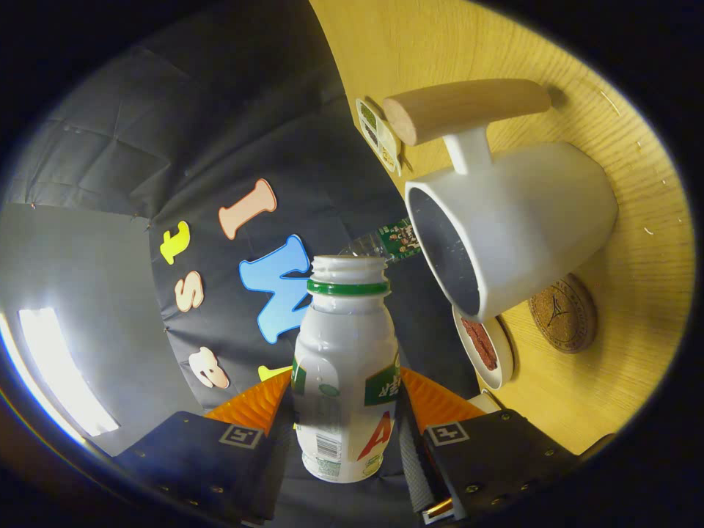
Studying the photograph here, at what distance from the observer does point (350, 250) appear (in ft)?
1.09

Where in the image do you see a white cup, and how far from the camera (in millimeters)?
(518, 227), 62 millimeters

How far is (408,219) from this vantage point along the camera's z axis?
1.054 feet

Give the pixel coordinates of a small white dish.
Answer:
(492, 347)

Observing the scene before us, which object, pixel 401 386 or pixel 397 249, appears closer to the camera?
pixel 401 386

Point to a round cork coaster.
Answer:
(563, 314)

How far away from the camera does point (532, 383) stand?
201mm

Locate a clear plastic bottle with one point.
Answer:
(386, 240)

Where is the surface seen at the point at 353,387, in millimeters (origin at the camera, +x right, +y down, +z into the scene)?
(1, 56, 84)

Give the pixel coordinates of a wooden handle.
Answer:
(466, 108)

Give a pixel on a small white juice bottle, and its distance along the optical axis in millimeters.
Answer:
[346, 367], 85 millimeters

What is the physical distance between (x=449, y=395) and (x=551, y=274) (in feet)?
0.25

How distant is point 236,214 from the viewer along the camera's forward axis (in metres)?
0.90

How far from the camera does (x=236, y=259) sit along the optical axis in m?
0.88

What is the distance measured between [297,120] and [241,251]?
2.229ft

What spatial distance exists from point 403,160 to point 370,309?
0.36 m

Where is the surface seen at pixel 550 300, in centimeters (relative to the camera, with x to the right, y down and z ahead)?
(14.7, 2.9, 13.2)

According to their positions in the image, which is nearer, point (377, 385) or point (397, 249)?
point (377, 385)

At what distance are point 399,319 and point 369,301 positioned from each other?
63.9 cm

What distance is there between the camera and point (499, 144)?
0.392 ft

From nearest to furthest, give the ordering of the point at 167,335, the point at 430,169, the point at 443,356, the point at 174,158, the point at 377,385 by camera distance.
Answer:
the point at 377,385, the point at 430,169, the point at 443,356, the point at 174,158, the point at 167,335

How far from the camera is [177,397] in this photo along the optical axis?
92.5 cm

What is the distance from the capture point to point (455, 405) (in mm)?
82
